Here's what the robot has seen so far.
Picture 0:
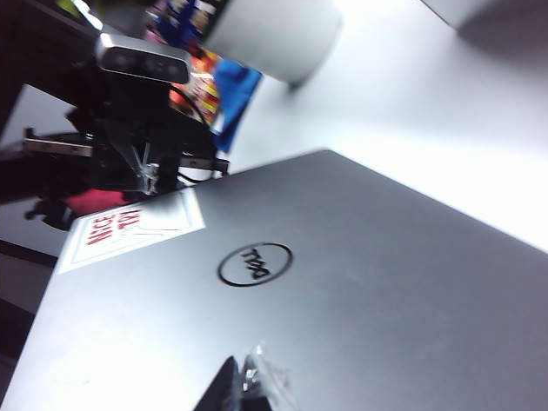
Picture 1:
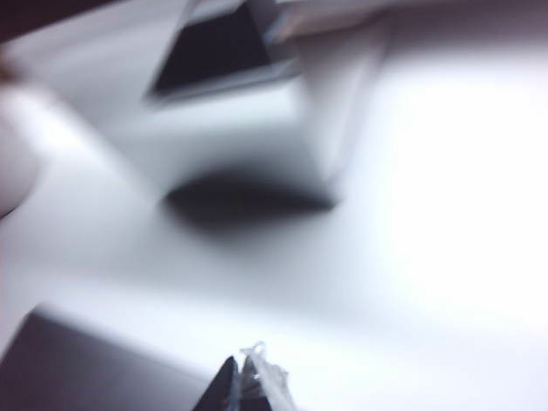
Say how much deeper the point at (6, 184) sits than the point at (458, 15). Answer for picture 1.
11.8 centimetres
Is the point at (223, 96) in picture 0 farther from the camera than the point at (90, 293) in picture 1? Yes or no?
yes
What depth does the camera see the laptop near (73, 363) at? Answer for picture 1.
34.5 centimetres
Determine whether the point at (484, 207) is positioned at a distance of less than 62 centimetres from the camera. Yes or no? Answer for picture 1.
yes
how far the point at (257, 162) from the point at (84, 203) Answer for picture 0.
22.8 centimetres
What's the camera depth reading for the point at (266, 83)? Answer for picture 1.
23.7 centimetres
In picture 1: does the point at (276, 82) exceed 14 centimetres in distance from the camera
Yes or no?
yes
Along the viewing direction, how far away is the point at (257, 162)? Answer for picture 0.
55.8 centimetres
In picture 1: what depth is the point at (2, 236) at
49.7 centimetres
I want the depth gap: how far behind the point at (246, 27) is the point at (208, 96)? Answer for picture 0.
37.2 centimetres
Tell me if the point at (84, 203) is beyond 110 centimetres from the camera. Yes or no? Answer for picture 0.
no
